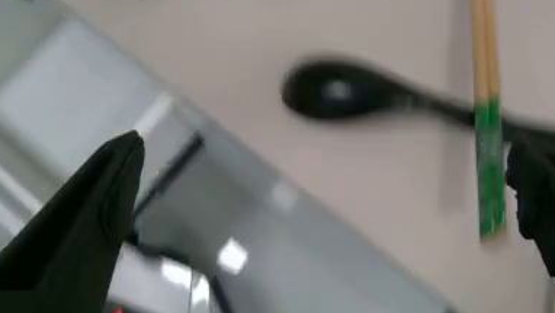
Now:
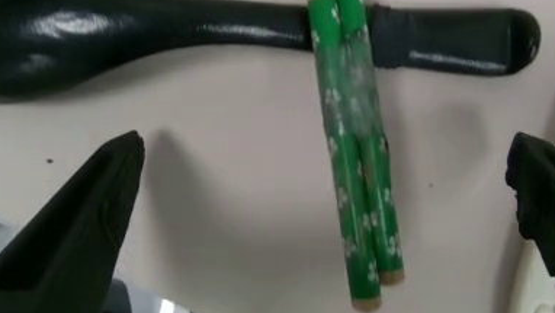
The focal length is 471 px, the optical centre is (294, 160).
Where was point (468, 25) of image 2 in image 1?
[543, 132]
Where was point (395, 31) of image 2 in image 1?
[506, 128]
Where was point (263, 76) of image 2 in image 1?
[432, 139]
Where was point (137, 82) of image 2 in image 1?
[367, 129]
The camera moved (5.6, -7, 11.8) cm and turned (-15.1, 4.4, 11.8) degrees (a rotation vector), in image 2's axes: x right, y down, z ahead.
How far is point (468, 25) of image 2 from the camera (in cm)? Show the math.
Same point in image 1: (543, 132)
Lens distortion: small
With the camera's turn undone = (543, 132) rotated by (15.1, -4.4, -11.8) degrees = (489, -43)
Shift in y = -43 - 25 = -68 px
Pixels from centre = -43 - 160 = -203 px
Depth = (focal length * move down - pixels from centre * move ahead) / shift = (471 * (-7) - (-203) * 11.8) / (-68) = (-3297 - (-2395.4)) / (-68) = -901.6 / (-68) = 13.3 cm
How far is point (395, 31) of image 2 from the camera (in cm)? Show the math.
Same point in image 1: (506, 128)
Lens distortion: small
With the camera's turn undone = (506, 128) rotated by (15.1, -4.4, -11.8) degrees = (452, -40)
Shift in y = -40 - 31 = -71 px
Pixels from centre = -40 - 160 = -200 px
Depth = (focal length * move down - pixels from centre * move ahead) / shift = (471 * (-7) - (-200) * 11.8) / (-71) = (-3297 - (-2360)) / (-71) = -937 / (-71) = 13.2 cm
